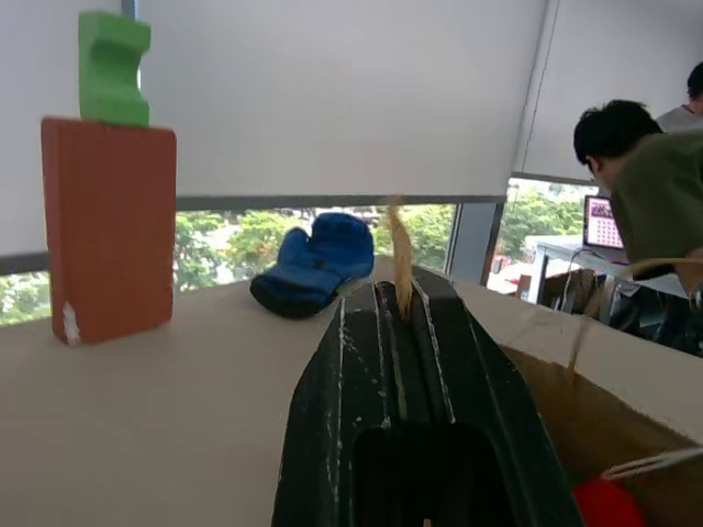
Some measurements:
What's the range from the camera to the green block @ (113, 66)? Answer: Estimated at 0.416 metres.
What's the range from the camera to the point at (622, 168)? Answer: Estimated at 0.960 metres.
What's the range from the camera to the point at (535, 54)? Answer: Estimated at 1.409 metres.
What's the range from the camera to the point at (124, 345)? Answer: Estimated at 0.461 metres.
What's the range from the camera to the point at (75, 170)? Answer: Estimated at 0.402 metres.
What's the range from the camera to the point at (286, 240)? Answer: Estimated at 0.710 metres.
